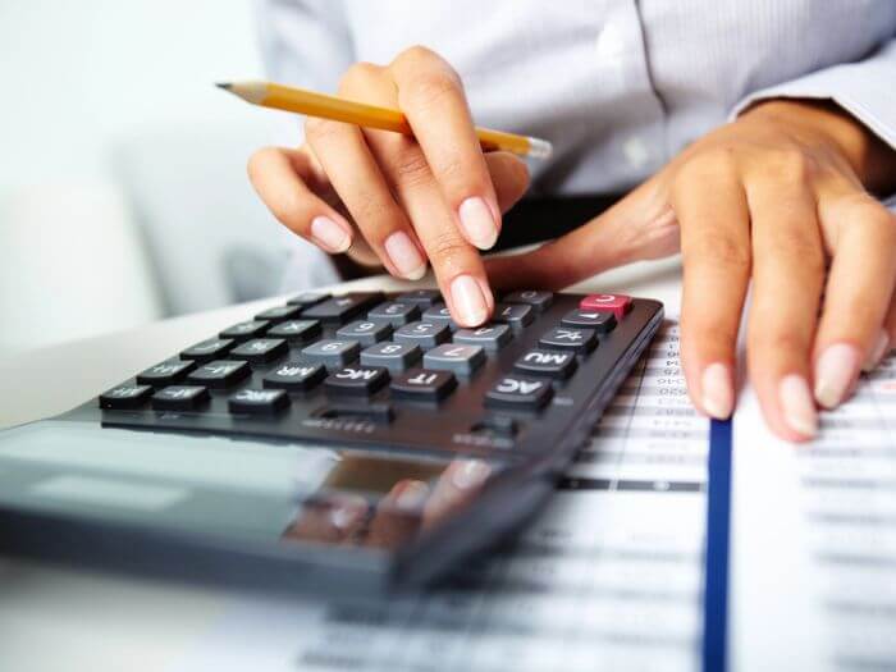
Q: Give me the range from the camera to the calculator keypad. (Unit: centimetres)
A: 35.6 centimeters.
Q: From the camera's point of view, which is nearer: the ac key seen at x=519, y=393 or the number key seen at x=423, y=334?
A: The ac key.
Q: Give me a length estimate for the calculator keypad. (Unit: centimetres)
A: 17.1 centimeters.
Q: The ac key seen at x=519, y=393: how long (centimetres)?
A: 1.9 centimeters.
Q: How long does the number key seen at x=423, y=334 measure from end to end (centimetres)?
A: 1.8 centimeters.
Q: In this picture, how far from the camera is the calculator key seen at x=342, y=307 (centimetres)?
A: 43.6 centimeters.
